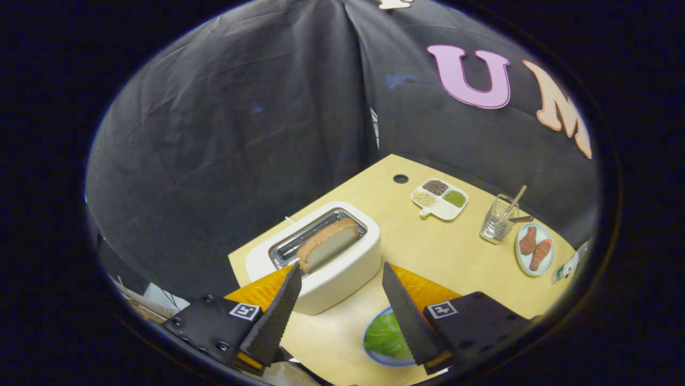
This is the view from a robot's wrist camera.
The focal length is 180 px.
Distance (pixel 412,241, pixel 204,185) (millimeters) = 676
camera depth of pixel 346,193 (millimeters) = 545
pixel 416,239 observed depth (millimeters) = 388
